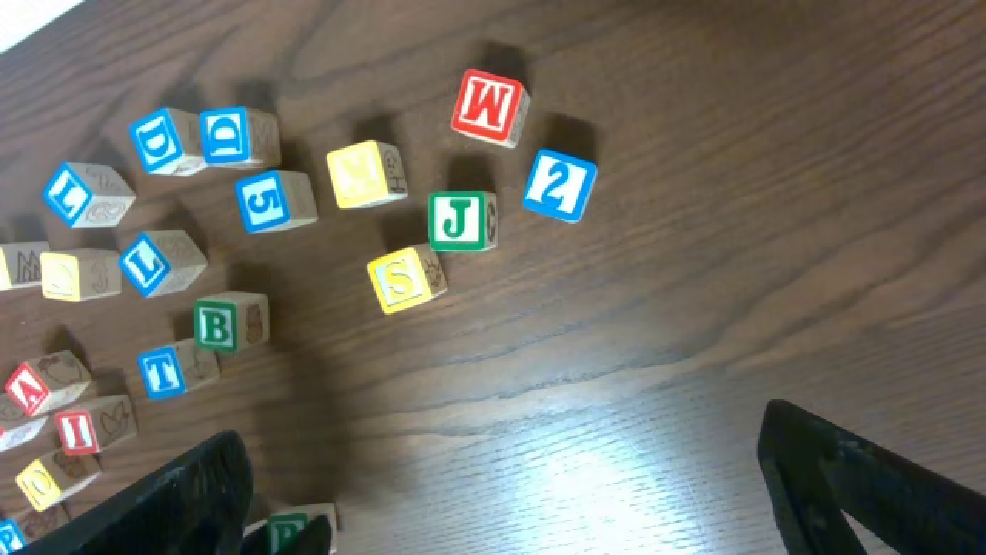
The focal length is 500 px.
Prompt: I'm trying to figure out the layout here. Is the green cube near (464, 230) on the left or the right of the yellow-topped end cube near (39, 486) in the photo?
Response: Right.

Prompt: Seen from the wrist camera, is moving the yellow cube near (405, 272) toward the yellow-topped end cube near (39, 486) a move to the right or to the left?
Response: Left.

Prompt: Is the width of the yellow cube near (405, 272) larger than 3 inches? Reply YES or NO.
Response: NO.

